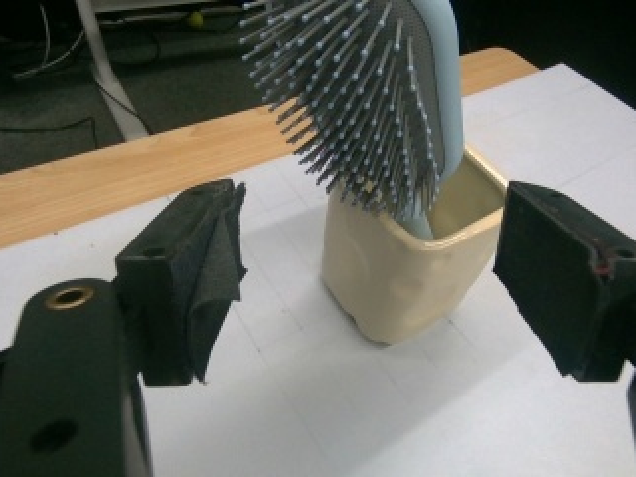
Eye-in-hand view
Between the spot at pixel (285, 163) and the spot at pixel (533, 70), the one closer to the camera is the spot at pixel (285, 163).
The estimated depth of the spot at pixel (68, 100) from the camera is 145cm.
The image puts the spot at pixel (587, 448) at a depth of 25cm.
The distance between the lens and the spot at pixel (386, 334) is 26cm.
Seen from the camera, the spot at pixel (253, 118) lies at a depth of 44cm.
